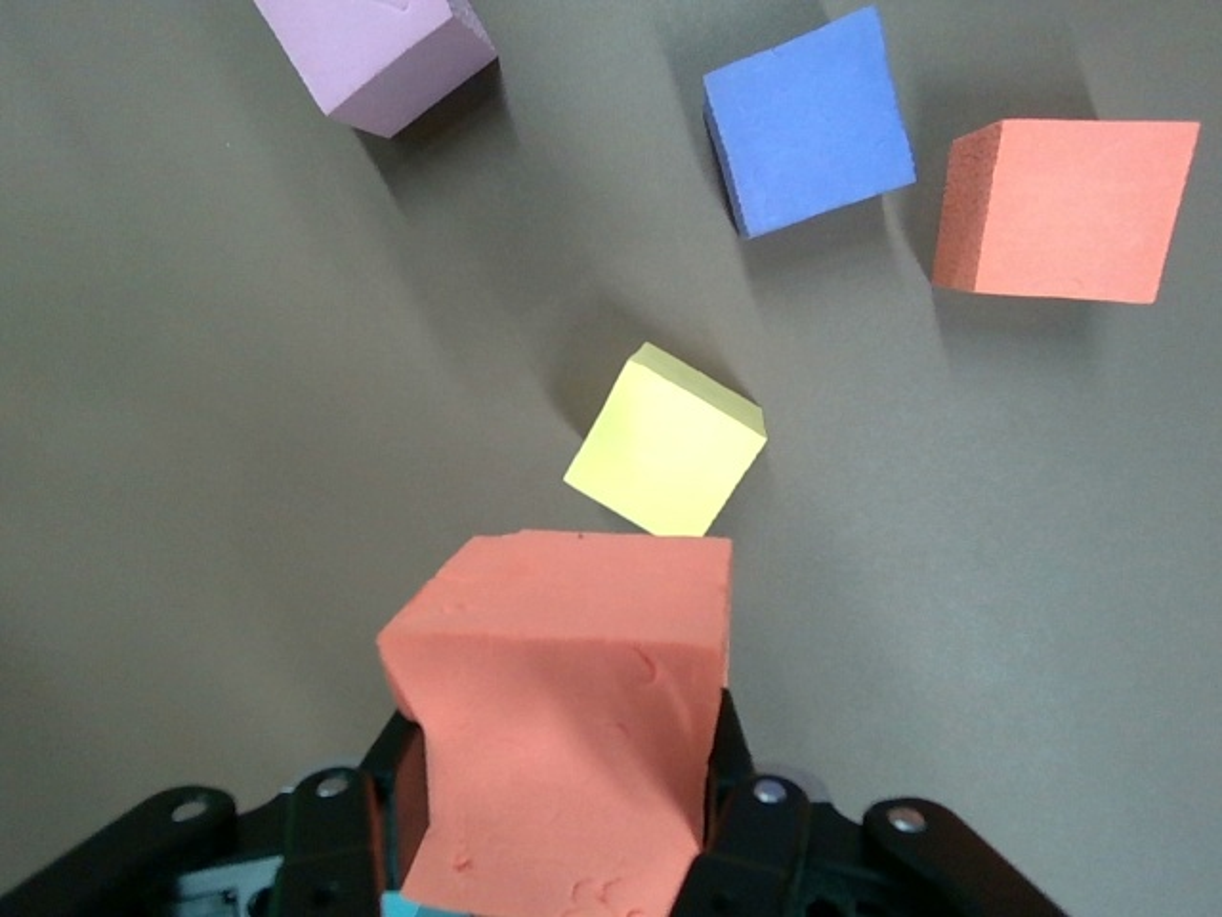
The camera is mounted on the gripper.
To reach the pink block near (x=379, y=62) starting at the blue-purple block near (x=804, y=119), which would be the wrong way to move in the image, left or right?

Right.

Seen from the camera, which direction should I sweep my arm to get from the pink block near (x=379, y=62) over to the yellow cube near (x=663, y=457): left or right?

Right.

Treating the image as a 2D array with row 0 at the bottom, is the yellow cube near (x=663, y=457) in a higher-numbered row than the pink block near (x=379, y=62)?

No.

If a printer prints this photo starting from its top edge, which of the yellow cube near (x=663, y=457) or the pink block near (x=379, y=62) gets printed first?

The pink block.

If someone looks at this photo as it is, which side, right or left, should they search for the blue-purple block near (x=804, y=119)?

Right.

